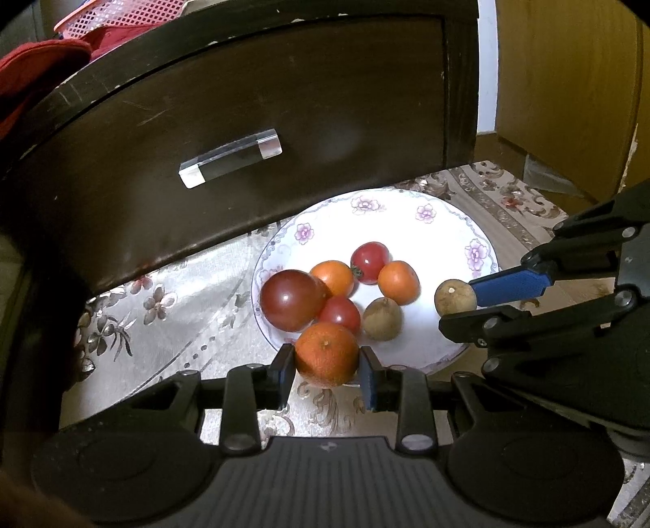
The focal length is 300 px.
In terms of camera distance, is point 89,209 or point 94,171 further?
point 89,209

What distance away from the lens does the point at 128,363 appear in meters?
0.227

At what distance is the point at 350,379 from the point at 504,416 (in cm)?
9.4

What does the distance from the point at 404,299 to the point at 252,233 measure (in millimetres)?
171

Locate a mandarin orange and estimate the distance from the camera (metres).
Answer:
(327, 353), 0.142 metres

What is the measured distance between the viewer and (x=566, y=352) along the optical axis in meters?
0.067

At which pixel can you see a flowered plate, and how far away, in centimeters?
[406,219], 25.9 centimeters

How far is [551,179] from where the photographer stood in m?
0.601

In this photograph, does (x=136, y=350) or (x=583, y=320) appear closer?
(x=583, y=320)

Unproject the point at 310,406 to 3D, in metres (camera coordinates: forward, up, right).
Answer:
(0.186, -0.082, -0.011)

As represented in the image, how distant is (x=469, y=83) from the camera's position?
0.800 feet

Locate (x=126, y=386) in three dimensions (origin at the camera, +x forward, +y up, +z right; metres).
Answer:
(0.210, -0.092, -0.176)

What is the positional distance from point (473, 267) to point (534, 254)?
3.30 inches

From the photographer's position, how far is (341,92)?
230 millimetres

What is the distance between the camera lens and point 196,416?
0.076m

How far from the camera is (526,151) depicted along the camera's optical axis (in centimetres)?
64.9

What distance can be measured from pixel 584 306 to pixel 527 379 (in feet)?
0.103

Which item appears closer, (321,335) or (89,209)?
(321,335)

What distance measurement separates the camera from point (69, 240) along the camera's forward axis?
230 mm
